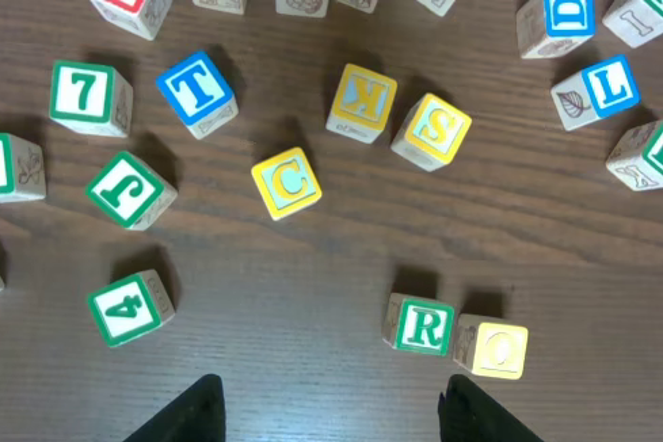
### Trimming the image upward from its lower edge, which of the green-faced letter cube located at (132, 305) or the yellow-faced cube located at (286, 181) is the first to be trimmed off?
The green-faced letter cube.

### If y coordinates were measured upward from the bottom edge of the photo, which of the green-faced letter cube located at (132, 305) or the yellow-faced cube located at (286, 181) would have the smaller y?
The green-faced letter cube.

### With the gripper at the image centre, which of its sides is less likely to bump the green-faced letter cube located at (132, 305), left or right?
Right.

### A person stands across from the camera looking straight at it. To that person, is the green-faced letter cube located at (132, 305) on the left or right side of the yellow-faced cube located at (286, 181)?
Right.

